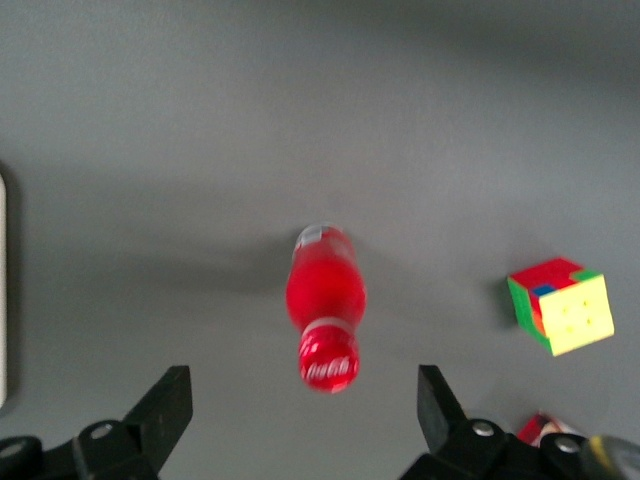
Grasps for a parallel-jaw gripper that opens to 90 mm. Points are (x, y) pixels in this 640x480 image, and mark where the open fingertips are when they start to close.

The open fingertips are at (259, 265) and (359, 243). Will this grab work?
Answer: No

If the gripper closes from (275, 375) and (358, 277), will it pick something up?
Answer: Yes

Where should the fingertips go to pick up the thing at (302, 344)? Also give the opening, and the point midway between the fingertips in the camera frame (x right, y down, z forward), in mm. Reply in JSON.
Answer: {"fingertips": [[276, 333], [373, 318]], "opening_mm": 51, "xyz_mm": [0, 45, 203]}

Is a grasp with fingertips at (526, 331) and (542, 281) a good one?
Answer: No

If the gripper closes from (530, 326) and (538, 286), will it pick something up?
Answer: No

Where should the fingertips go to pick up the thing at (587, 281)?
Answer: [[536, 345], [589, 263]]

